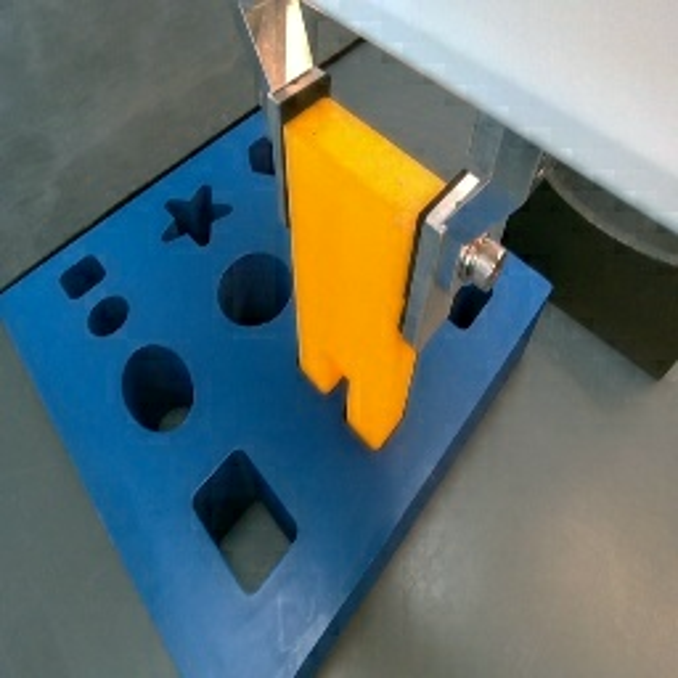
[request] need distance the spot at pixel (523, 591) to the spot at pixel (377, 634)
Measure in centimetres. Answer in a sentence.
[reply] The Euclidean distance from the spot at pixel (523, 591) to the spot at pixel (377, 634) measures 7.4 centimetres.
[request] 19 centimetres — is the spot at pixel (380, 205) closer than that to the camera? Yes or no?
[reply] yes
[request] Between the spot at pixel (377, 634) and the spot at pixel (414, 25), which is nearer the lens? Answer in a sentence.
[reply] Between the spot at pixel (414, 25) and the spot at pixel (377, 634), the one more in the foreground is the spot at pixel (414, 25).
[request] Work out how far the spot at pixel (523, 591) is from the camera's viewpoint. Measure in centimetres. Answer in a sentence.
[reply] From the lens, the spot at pixel (523, 591) is about 20.4 centimetres away.
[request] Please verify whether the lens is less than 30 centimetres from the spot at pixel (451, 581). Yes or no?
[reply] yes
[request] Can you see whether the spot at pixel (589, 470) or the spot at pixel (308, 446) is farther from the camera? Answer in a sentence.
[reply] From the camera's viewpoint, the farther of the spot at pixel (589, 470) and the spot at pixel (308, 446) is the spot at pixel (589, 470).
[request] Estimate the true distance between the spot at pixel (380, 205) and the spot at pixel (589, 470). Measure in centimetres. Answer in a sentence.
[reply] The vector from the spot at pixel (380, 205) to the spot at pixel (589, 470) has a length of 19.6 centimetres.
